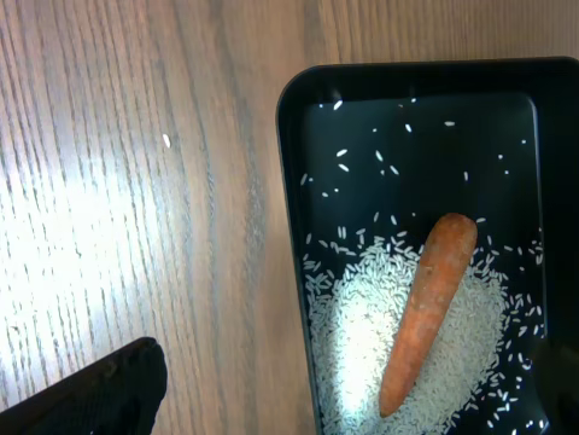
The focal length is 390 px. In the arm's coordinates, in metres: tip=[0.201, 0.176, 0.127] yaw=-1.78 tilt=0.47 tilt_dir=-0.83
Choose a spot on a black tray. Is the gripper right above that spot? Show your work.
Black tray: pixel (520, 104)
Going straight down, the gripper lands at: (275, 256)
Offset right in the picture ~ 0.158 m
Offset up in the picture ~ 0.096 m
Picture right, in the arm's axes = (cos(yaw), sin(yaw)) = (cos(-1.78), sin(-1.78)) = (-0.208, -0.978)
Picture up, in the arm's axes = (-sin(yaw), cos(yaw)) = (0.978, -0.208)
Move = offset right * picture right + offset up * picture up = 0.158 * (-0.208, -0.978) + 0.096 * (0.978, -0.208) = (0.061, -0.174) m
Target = tip + move = (0.201, 0.176) + (0.061, -0.174) = (0.262, 0.002) m
Distance to move = sqrt(0.061**2 + (-0.174)**2) = 0.184 m
Lined up (within 0.02 m)? 0.184 >= 0.02, so no
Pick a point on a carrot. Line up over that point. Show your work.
Carrot: pixel (451, 242)
Going straight down, the gripper lands at: (275, 256)
Offset right in the picture ~ 0.095 m
Offset up in the picture ~ 0.010 m
Picture right, in the arm's axes = (cos(yaw), sin(yaw)) = (cos(-1.78), sin(-1.78)) = (-0.208, -0.978)
Picture up, in the arm's axes = (-sin(yaw), cos(yaw)) = (0.978, -0.208)
Move = offset right * picture right + offset up * picture up = 0.095 * (-0.208, -0.978) + 0.010 * (0.978, -0.208) = (-0.010, -0.095) m
Target = tip + move = (0.201, 0.176) + (-0.010, -0.095) = (0.191, 0.081) m
Distance to move = sqrt((-0.010)**2 + (-0.095)**2) = 0.096 m
Lined up before the move (within 0.02 m)? 0.096 >= 0.02, so no
